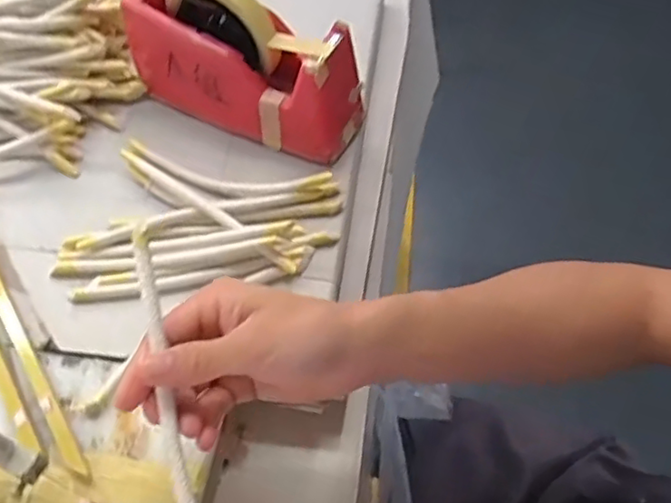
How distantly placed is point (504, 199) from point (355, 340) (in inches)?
72.50

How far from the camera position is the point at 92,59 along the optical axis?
0.566 m

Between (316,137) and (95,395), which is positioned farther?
(316,137)

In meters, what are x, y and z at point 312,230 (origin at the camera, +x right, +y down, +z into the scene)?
(-0.018, -0.016, 0.493)

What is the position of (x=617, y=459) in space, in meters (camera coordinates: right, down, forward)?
(0.277, 0.204, 0.616)

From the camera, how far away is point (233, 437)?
1.560 feet

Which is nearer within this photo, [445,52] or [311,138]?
[311,138]

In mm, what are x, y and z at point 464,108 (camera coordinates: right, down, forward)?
(373, -413, 1853)

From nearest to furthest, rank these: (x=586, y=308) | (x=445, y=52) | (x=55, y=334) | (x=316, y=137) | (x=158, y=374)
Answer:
(x=158, y=374) → (x=586, y=308) → (x=55, y=334) → (x=316, y=137) → (x=445, y=52)

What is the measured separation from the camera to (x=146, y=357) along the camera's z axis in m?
0.326

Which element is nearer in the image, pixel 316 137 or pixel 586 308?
pixel 586 308

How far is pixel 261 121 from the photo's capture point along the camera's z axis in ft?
1.729

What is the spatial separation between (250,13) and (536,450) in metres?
0.483

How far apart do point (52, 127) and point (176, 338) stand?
11.61 inches

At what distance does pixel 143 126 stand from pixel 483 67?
4.343 ft

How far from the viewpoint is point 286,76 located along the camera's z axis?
54.7 cm

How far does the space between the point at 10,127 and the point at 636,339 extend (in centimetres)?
51.6

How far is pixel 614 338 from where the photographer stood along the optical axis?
0.414 meters

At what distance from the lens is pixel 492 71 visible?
1.744 meters

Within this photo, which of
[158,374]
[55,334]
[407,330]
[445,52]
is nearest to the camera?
[158,374]

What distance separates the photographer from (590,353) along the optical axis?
0.416 meters

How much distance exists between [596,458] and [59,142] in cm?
58.1

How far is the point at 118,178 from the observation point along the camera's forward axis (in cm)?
53.7
